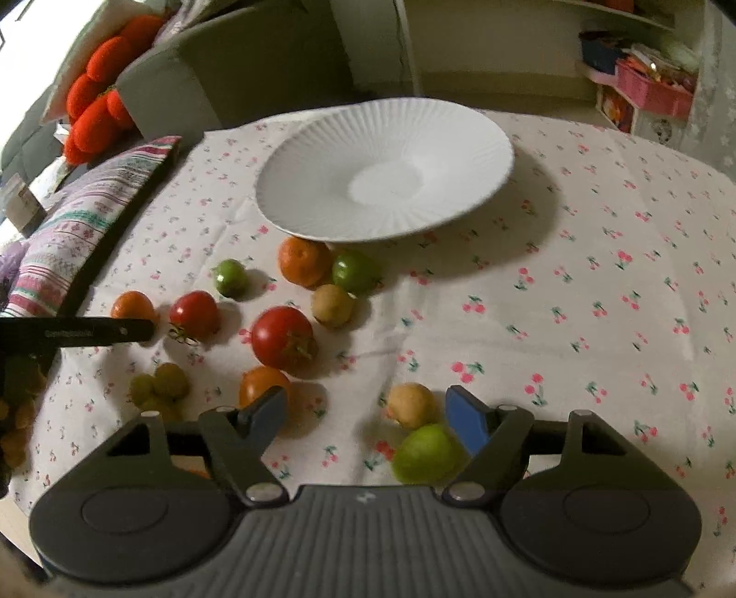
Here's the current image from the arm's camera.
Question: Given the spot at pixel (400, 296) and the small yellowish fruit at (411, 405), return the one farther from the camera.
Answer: The spot at pixel (400, 296).

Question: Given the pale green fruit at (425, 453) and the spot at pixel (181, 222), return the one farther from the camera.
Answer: The spot at pixel (181, 222).

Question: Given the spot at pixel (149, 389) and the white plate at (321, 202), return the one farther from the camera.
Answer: The white plate at (321, 202).

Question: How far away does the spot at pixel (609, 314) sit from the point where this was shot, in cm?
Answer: 18.0 centimetres.

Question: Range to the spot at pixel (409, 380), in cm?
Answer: 19.0 centimetres.

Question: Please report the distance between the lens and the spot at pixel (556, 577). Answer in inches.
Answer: 1.2 inches.

